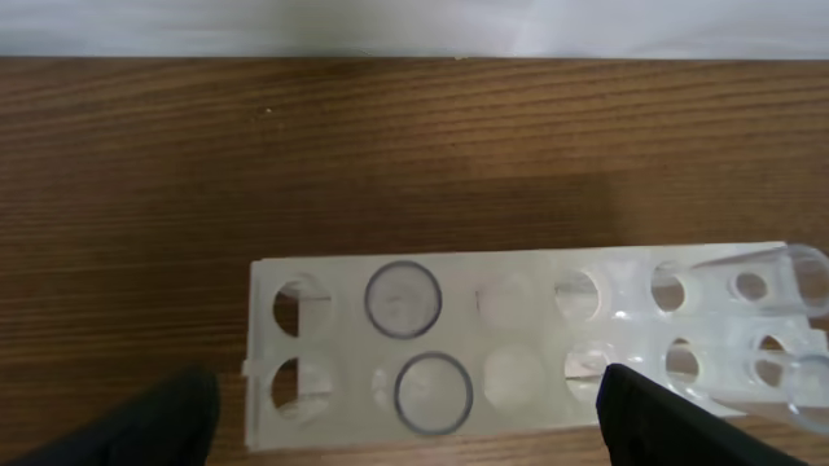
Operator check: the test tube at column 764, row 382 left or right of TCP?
Right
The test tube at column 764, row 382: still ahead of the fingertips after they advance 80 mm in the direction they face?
No
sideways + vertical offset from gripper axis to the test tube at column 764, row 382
113 mm to the right, then 27 mm down
